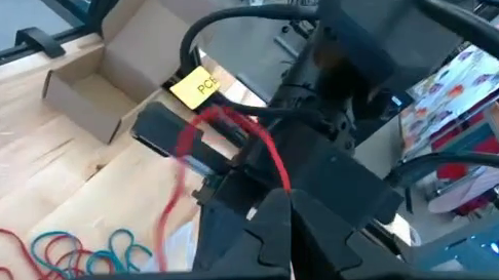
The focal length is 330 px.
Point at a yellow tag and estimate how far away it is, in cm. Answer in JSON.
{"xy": [193, 89], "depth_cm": 15.8}
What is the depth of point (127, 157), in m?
0.45
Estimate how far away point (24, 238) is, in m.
0.33
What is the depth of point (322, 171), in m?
0.15
